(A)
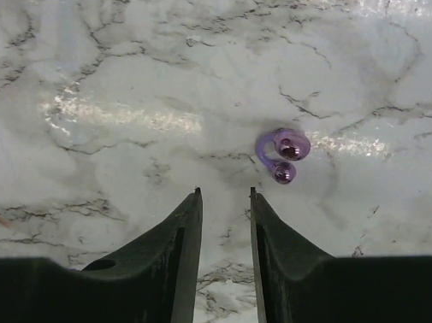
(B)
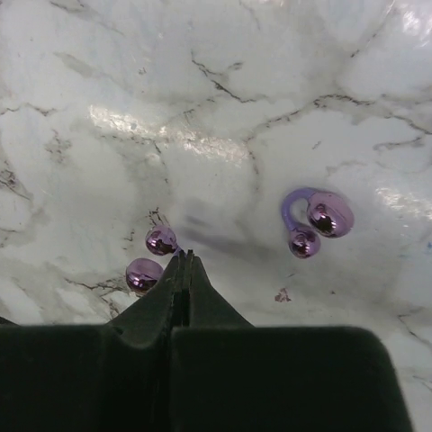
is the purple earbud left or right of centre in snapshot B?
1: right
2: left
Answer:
1
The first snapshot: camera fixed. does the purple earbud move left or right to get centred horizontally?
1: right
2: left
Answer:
2
